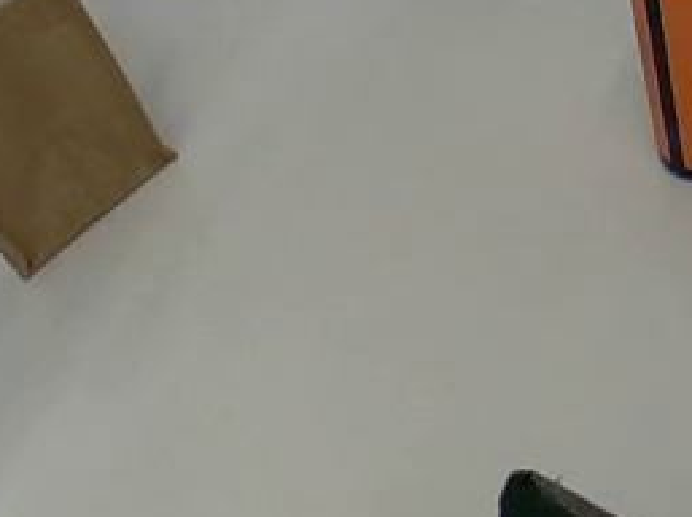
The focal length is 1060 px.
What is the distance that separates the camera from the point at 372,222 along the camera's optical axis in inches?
24.65

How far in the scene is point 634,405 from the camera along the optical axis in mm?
480

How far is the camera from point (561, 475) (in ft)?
1.533

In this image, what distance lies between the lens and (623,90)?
63.3 cm

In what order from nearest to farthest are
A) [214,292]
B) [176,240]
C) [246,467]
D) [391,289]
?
[246,467] < [391,289] < [214,292] < [176,240]

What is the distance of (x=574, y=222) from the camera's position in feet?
1.875

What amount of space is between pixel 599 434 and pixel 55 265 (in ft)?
1.290

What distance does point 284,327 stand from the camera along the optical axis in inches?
23.22

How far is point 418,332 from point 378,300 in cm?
3.6

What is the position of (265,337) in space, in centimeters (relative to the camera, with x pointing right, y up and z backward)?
(-4.6, -4.5, -58.8)

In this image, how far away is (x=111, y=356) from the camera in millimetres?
622

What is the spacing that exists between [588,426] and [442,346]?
0.090 meters

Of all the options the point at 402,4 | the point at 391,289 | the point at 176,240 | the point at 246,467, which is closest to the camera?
the point at 246,467

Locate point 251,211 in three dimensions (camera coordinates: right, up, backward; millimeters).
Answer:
(-61, 29, -672)

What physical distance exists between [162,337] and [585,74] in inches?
11.56

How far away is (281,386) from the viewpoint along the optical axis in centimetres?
55.9

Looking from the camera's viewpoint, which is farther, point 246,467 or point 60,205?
point 60,205

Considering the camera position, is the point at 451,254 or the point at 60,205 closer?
the point at 451,254

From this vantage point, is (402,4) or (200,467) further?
(402,4)

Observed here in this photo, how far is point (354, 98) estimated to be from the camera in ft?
2.361

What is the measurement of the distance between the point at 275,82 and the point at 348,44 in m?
0.057

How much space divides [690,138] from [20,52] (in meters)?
0.394

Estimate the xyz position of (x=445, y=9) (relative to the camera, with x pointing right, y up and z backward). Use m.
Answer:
(0.065, 0.168, -0.755)
